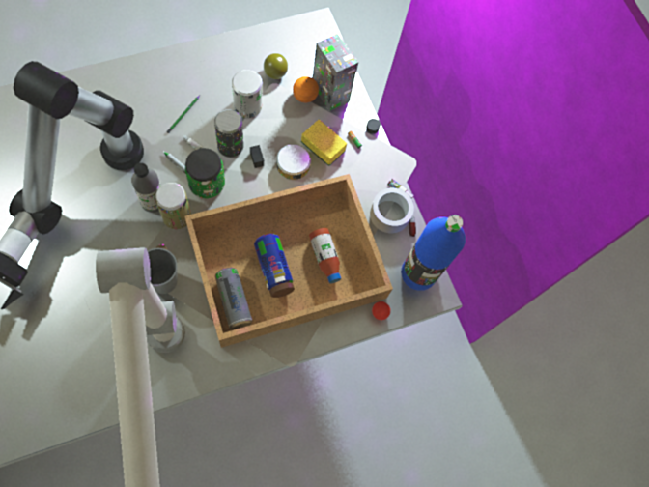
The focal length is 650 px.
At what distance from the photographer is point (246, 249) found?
1527mm

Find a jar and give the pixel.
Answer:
[273, 265]

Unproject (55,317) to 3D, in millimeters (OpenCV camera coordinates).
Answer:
(-601, 165, 1433)

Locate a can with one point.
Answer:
(247, 93)

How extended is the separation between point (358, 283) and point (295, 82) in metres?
0.547

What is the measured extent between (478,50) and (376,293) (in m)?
0.697

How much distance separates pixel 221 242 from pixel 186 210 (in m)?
0.115

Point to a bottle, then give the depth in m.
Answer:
(434, 252), 1.317 m

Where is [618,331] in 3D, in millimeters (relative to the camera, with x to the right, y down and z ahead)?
(1071, 322, 2372)

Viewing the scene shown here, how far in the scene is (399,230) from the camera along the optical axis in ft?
5.162

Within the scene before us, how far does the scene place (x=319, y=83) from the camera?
65.49 inches

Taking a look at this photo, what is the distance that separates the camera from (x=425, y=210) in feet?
7.635

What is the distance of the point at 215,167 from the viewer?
148.8cm

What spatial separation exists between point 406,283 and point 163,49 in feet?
2.923

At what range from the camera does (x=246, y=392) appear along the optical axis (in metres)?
2.174

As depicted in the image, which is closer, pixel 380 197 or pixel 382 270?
pixel 382 270

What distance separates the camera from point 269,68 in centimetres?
165.9

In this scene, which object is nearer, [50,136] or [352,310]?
[50,136]

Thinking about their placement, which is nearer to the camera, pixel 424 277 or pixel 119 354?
pixel 119 354

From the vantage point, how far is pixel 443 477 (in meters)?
2.133
